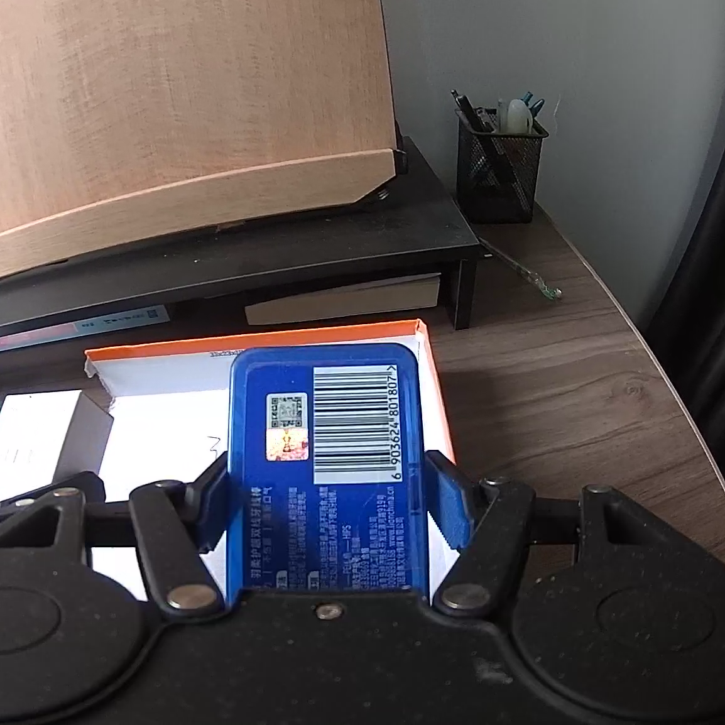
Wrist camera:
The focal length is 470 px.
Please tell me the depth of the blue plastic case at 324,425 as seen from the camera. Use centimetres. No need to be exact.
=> About 12 cm
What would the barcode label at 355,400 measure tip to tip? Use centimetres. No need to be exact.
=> About 3 cm
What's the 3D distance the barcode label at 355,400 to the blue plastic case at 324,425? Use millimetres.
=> About 11 mm
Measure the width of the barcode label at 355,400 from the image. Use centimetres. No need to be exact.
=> About 2 cm
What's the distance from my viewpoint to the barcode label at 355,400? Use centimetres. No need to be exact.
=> About 12 cm
